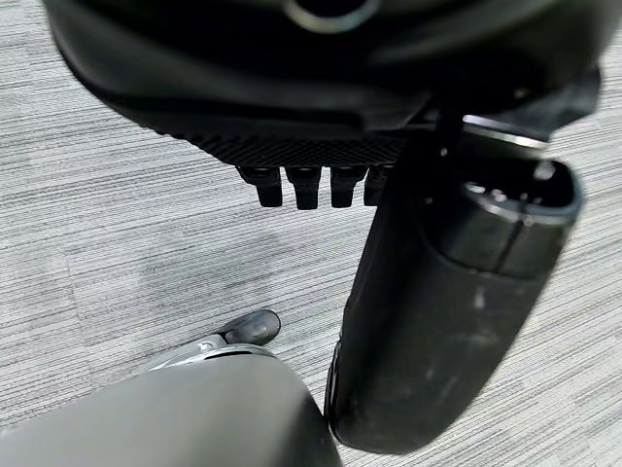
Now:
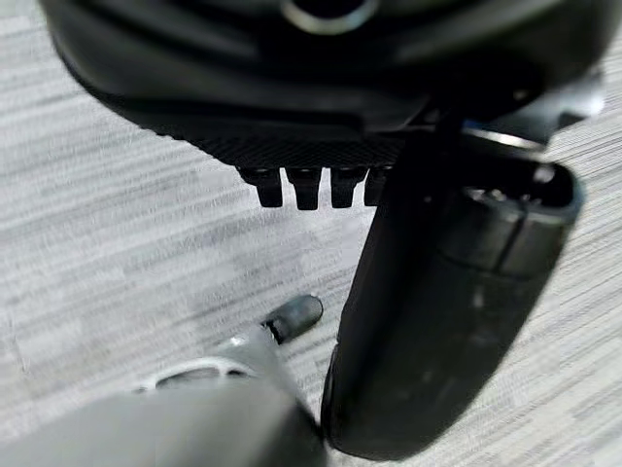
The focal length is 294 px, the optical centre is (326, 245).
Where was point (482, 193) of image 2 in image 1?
on the gripper
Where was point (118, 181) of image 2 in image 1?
[184, 149]
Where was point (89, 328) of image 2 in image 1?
[149, 281]
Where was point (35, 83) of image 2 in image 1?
hidden
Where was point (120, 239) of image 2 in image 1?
[183, 203]
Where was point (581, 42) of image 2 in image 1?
on the gripper
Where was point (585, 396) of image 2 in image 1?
[584, 385]
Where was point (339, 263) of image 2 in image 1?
hidden
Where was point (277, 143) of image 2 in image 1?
on the gripper
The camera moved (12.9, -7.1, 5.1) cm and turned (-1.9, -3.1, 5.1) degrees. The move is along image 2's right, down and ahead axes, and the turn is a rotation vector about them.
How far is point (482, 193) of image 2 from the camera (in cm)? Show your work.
In image 1: it moves with the camera, so can't triangulate
Depth ~ 4.3 cm
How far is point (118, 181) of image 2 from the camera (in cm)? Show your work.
In image 1: (184, 149)
Lens distortion: small
Without the rotation = (184, 149) rotated by (1.9, 3.1, -5.1) degrees = (194, 153)
Disparity in x = 194 - 118 = 76 px
Pixels from centre = 194 - 326 = -132 px
Depth = (focal length * move right - pixels from centre * move ahead) / disparity = (294 * 12.9 - (-132) * 5.1) / 76 = (3792.6 - (-673.2)) / 76 = 4465.8 / 76 = 58.8 cm
